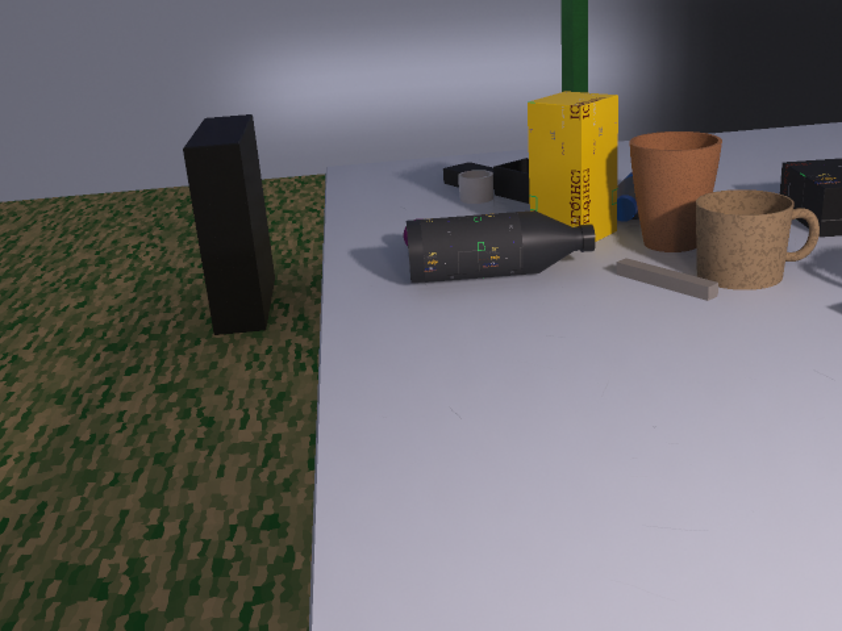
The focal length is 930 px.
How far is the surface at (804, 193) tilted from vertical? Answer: 0°.
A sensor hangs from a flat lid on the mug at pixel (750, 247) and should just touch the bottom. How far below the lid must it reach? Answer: 75 mm.
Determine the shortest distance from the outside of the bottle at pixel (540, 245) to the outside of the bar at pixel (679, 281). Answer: 28 mm.
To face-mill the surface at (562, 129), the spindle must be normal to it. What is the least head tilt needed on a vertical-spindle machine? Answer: 90°.
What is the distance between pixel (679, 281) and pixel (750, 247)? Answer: 75 mm.
